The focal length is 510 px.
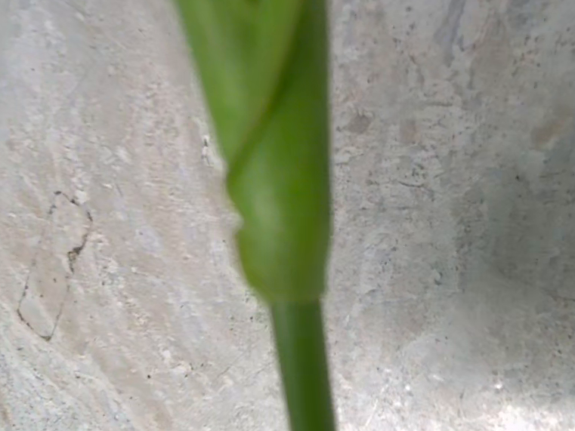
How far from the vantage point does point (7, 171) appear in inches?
7.91

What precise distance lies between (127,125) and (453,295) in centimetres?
11.6

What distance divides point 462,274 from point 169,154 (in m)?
0.097

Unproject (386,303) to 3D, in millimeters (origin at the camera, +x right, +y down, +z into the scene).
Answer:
(29, 23, 141)

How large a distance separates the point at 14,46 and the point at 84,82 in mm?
33

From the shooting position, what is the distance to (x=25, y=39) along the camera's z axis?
0.621 ft

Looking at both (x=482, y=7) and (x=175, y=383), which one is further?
(x=175, y=383)

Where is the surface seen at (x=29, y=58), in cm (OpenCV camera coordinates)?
(-8.9, -5.1, 19.0)

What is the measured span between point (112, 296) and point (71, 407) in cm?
4.9

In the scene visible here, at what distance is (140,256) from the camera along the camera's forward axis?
178 mm

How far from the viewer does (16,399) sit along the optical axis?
21.4 centimetres

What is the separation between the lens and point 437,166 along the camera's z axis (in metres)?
0.131

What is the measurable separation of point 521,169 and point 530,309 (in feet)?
0.110

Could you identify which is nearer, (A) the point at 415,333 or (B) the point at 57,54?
(A) the point at 415,333

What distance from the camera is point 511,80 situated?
12.1 cm

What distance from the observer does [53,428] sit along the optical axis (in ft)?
0.677

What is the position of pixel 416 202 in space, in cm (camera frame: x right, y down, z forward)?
(3.6, -0.3, 13.4)

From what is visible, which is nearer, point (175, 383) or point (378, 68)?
point (378, 68)

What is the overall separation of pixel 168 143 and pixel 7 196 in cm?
7.7

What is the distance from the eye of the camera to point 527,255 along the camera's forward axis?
12.3 centimetres

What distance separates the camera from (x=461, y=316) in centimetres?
13.2
